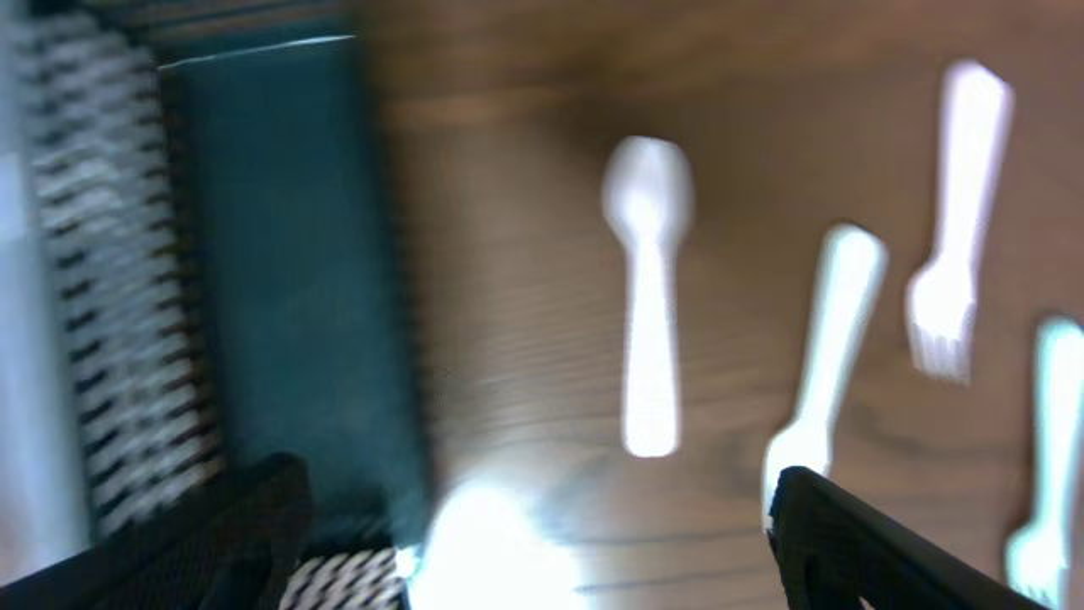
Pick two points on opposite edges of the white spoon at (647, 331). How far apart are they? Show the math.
Real span: about 16.7 cm
Edges: (647, 138), (647, 456)
Span in the image = 456 - 138 = 318 px
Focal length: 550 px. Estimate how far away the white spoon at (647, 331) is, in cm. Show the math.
Depth = focal length * real span / span in the image = 550 * 16.7 / 318 = 28.9 cm
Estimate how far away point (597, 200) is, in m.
0.288
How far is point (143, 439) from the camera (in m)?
0.229
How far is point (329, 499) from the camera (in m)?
0.287
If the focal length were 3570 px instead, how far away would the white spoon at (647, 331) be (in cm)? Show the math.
Depth = focal length * real span / span in the image = 3570 * 16.7 / 318 = 187.5 cm
